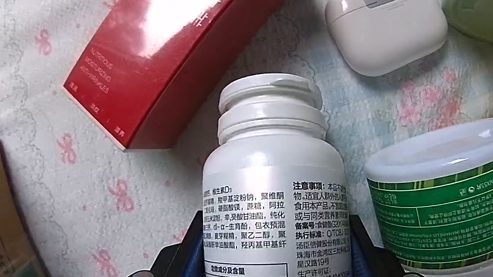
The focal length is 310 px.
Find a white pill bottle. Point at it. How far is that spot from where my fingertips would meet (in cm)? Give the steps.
Where the fingertips would meet: pixel (278, 230), depth ≈ 13.1 cm
White pill bottle: pixel (274, 184), depth ≈ 9.2 cm
Ahead = object depth - fingertip depth = 9.2 - 13.1 = -3.9 cm
Right of the fingertips ≈ -0.1 cm
Down from the fingertips ≈ -2.4 cm
Total distance = √(ahead² + right² + down²) = √((-3.9)² + (-0.1)² + (-2.4)²) = 4.6 cm
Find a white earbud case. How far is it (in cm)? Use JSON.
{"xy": [387, 21], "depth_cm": 14.0}
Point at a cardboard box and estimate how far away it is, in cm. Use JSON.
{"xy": [198, 2], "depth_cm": 9.8}
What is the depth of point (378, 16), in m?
0.140
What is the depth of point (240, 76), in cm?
14.7
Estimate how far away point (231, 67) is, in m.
0.147
